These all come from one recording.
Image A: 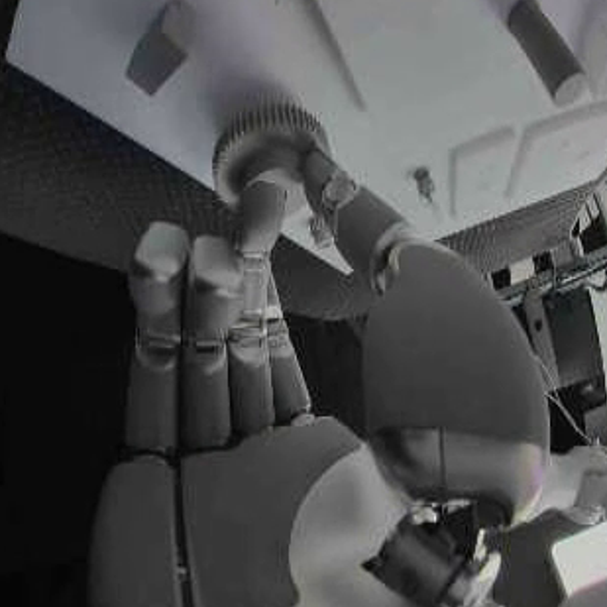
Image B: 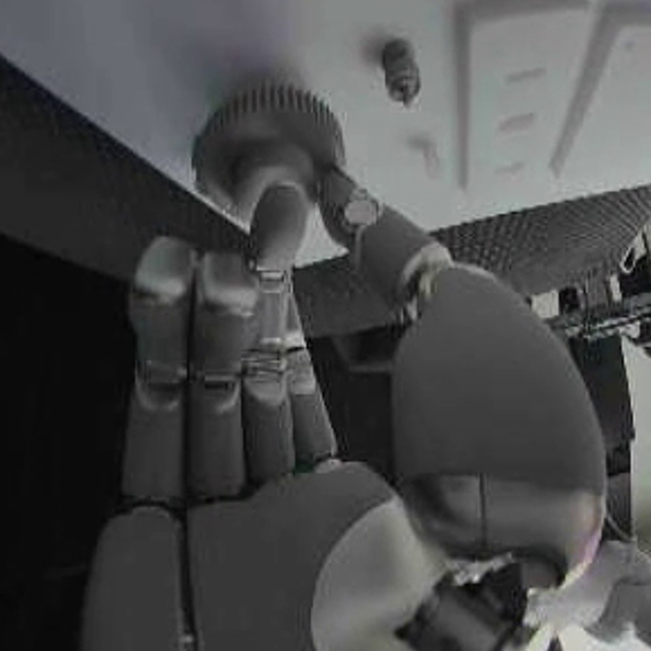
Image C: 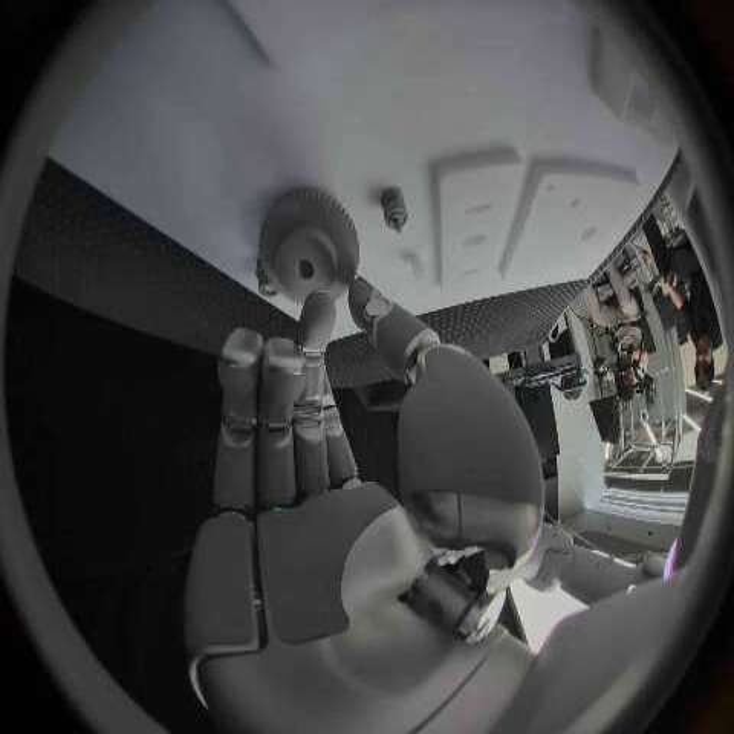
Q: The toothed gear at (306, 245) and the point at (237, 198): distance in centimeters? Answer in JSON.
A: {"answer_cm": 4.9}
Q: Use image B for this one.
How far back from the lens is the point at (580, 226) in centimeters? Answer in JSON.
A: {"answer_cm": 23.7}
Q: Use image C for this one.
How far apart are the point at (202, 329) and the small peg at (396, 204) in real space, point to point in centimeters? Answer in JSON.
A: {"answer_cm": 25.0}
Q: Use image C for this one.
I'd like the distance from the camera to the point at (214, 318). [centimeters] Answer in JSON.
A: {"answer_cm": 19.8}
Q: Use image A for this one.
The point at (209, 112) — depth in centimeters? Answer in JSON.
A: {"answer_cm": 11.5}
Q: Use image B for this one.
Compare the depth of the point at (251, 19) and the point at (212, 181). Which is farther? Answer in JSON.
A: {"answer": "point at (212, 181)"}
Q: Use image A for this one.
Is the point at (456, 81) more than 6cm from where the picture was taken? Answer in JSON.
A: {"answer": true}
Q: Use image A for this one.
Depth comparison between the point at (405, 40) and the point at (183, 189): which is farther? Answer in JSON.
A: {"answer": "point at (183, 189)"}
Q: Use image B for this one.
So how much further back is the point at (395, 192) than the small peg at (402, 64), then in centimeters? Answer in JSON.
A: {"answer_cm": 9.6}
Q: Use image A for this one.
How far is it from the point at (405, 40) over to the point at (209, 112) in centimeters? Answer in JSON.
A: {"answer_cm": 9.6}
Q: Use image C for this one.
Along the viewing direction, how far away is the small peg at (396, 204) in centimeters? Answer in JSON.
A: {"answer_cm": 9.7}
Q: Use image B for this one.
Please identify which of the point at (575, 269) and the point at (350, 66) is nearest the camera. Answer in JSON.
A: {"answer": "point at (350, 66)"}
